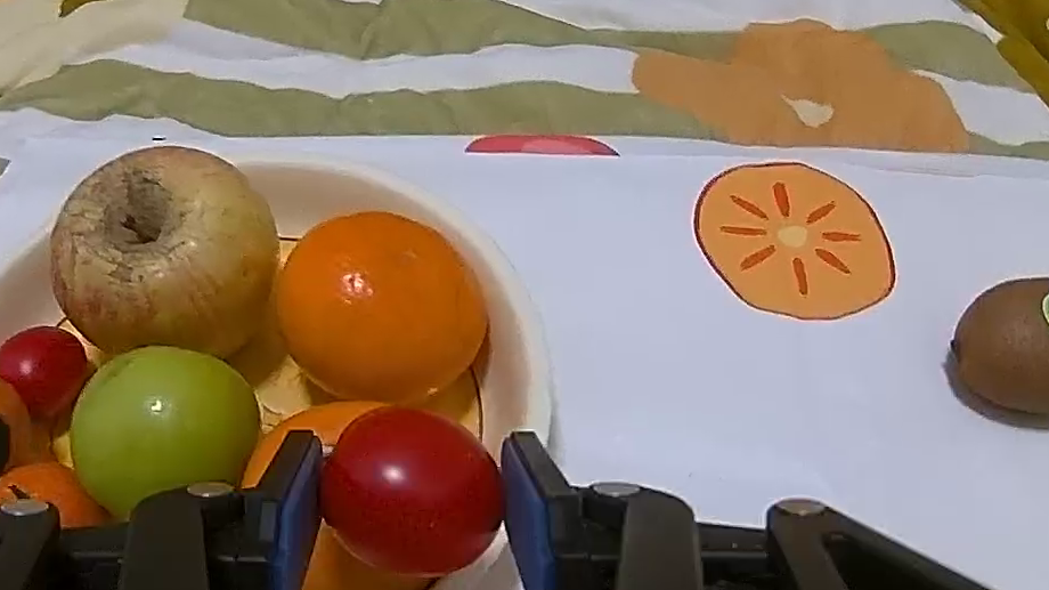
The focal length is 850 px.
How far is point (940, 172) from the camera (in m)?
0.333
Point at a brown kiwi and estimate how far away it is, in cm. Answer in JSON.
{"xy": [1033, 348], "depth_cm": 22.3}
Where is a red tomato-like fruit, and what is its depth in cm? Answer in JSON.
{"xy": [413, 498], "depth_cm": 12.7}
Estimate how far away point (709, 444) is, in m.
0.252
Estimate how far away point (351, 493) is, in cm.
13.0
